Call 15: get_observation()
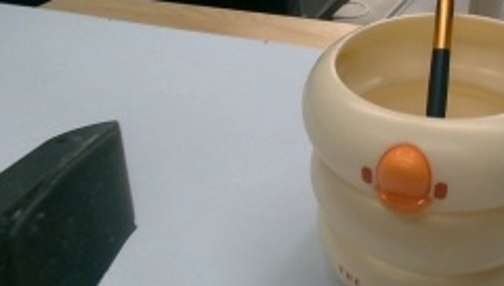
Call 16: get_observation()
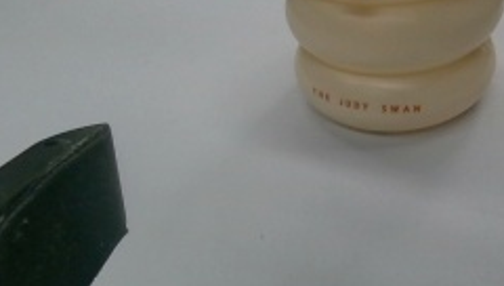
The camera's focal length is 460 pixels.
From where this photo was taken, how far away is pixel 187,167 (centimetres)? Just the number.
22.4
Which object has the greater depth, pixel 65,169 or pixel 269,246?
pixel 269,246
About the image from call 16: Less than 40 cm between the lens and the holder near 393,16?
Yes.
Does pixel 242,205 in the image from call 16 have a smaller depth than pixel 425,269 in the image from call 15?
No.
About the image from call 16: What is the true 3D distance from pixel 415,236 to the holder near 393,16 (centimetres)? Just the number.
8.7
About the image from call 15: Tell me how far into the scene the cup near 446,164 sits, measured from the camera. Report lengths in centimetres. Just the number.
12.5
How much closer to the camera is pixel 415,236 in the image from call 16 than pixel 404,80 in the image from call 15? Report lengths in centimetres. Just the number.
4.0
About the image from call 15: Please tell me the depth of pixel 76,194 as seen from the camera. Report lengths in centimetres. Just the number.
7.9
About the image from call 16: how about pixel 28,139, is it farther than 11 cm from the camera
Yes.
